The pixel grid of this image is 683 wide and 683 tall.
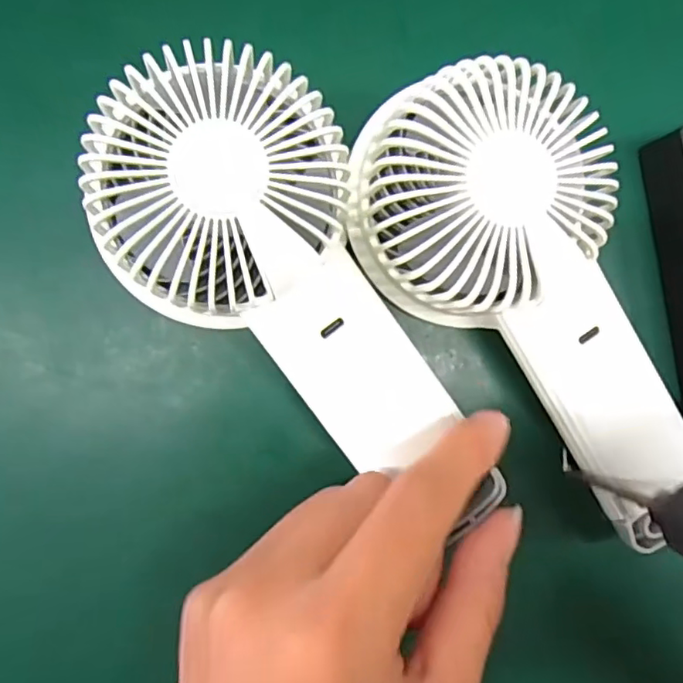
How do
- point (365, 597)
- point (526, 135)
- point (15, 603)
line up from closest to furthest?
point (365, 597) → point (526, 135) → point (15, 603)

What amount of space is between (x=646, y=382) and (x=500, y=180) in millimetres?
89

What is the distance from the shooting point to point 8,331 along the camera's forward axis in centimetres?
19.6

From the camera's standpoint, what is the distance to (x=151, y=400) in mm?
210

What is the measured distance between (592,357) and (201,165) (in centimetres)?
13.9

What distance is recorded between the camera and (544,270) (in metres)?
0.186

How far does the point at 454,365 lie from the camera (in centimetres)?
21.9

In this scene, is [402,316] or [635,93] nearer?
[402,316]

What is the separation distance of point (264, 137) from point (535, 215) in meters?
0.086

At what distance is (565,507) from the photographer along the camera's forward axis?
223 mm

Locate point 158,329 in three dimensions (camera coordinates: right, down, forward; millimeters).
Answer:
(-65, -4, 205)

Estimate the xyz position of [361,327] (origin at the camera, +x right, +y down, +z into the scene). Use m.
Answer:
(0.006, -0.005, 0.185)

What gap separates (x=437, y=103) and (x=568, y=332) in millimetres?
85

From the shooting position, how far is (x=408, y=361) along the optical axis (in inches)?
7.54

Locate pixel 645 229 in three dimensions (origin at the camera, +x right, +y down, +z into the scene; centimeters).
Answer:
(12.0, -4.4, 23.0)

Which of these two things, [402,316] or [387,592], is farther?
[402,316]

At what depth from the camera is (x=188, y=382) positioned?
0.686 feet

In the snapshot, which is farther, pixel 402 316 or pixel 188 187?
pixel 402 316

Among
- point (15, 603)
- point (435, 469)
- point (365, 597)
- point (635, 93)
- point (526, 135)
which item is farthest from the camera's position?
point (15, 603)

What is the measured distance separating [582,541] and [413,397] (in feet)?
0.317

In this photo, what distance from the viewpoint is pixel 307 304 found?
7.08 inches

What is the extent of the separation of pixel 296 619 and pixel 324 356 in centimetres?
7.8

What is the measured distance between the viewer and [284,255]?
175 mm
